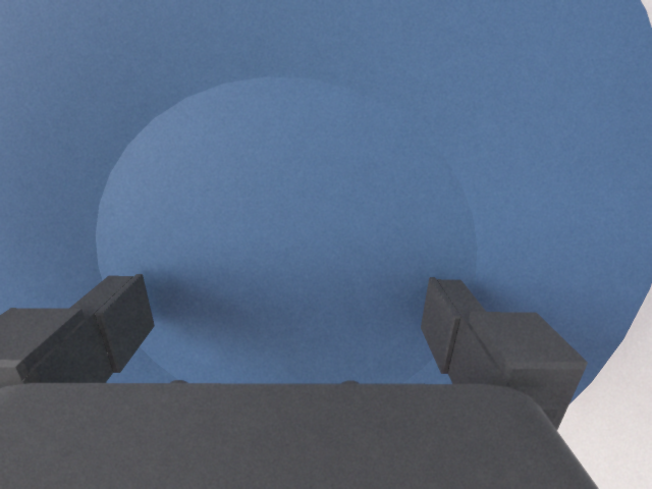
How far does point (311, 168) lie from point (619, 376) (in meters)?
0.16

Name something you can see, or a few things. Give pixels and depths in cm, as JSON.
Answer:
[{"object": "plate", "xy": [327, 174], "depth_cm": 10.1}]

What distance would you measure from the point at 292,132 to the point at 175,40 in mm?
37

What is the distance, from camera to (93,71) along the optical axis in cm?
8.4

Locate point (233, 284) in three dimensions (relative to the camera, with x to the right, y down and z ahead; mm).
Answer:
(-33, 14, 117)

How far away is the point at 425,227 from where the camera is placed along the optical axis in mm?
108

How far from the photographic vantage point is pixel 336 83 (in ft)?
0.29

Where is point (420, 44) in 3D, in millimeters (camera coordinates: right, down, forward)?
(24, -50, 82)

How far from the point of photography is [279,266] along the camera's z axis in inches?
4.48

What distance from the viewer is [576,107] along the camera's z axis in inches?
3.32

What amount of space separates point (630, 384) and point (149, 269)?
0.21 metres

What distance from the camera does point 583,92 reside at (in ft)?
0.27

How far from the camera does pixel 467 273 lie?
11.5 centimetres

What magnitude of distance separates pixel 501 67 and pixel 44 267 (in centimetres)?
15.0

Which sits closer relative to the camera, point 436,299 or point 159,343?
point 436,299

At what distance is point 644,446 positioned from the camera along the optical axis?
0.529 feet

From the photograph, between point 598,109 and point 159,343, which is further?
point 159,343
